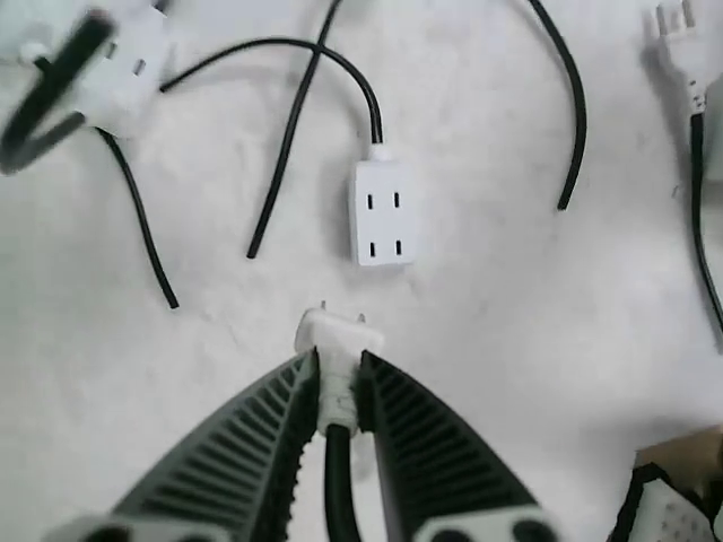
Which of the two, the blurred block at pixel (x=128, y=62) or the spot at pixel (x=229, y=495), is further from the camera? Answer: the blurred block at pixel (x=128, y=62)
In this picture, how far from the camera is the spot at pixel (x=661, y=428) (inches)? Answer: 10.8 in
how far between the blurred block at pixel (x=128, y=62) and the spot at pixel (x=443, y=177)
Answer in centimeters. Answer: 15.7 cm
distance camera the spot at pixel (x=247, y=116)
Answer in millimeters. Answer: 246 mm
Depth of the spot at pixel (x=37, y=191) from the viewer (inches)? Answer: 9.8 in
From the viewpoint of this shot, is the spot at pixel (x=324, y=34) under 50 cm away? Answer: yep
